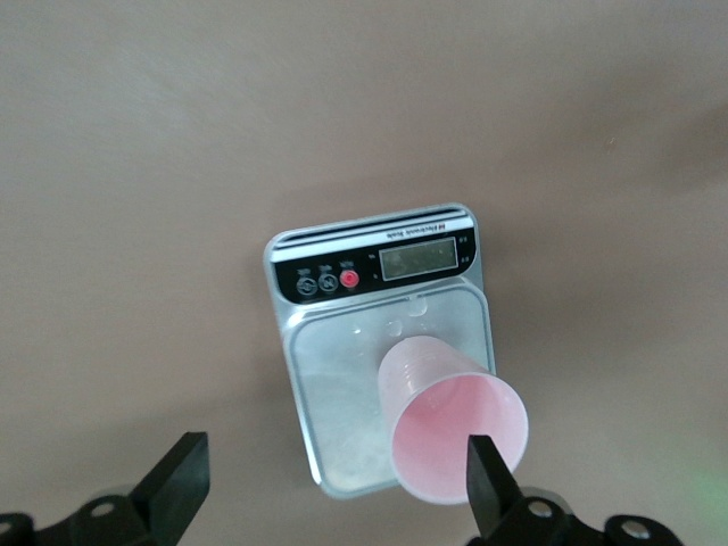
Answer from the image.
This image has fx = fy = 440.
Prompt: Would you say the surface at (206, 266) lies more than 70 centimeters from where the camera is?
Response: No

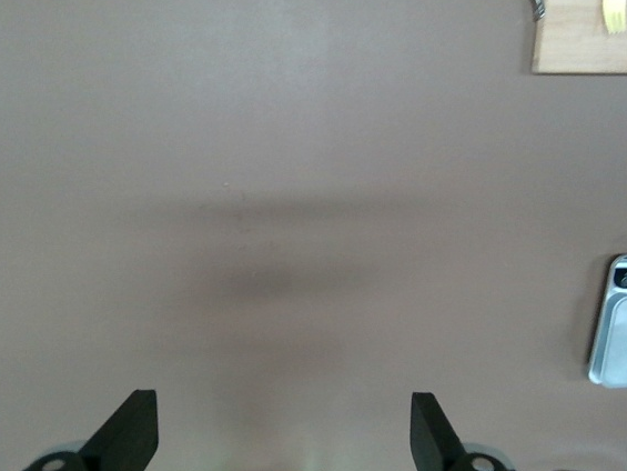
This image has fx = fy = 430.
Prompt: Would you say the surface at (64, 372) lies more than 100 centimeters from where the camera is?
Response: No

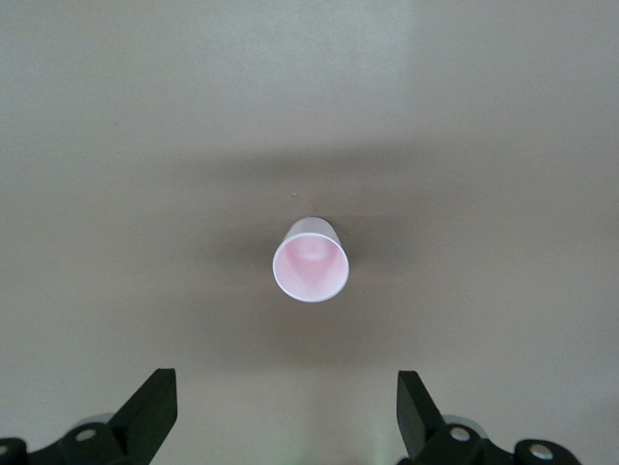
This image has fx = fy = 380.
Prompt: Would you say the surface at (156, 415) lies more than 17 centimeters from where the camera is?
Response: No

